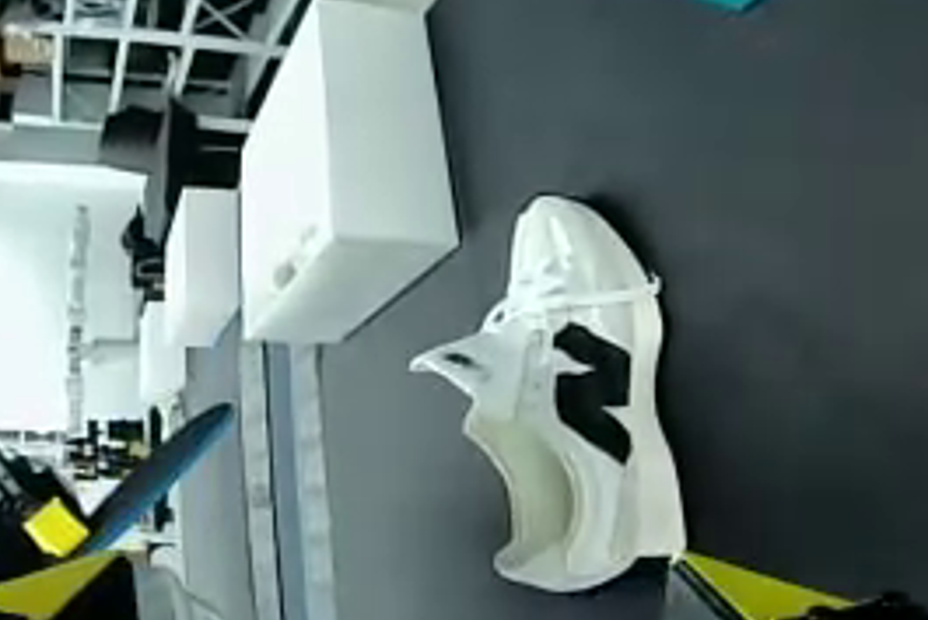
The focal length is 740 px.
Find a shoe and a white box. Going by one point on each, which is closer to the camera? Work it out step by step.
Shoe: pixel (555, 373), depth ≈ 47.3 cm
White box: pixel (344, 173), depth ≈ 72.2 cm
Comparison: 47.3 < 72.2
Closer: shoe
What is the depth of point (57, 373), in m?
4.612
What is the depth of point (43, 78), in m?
4.810
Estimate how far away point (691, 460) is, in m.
0.458
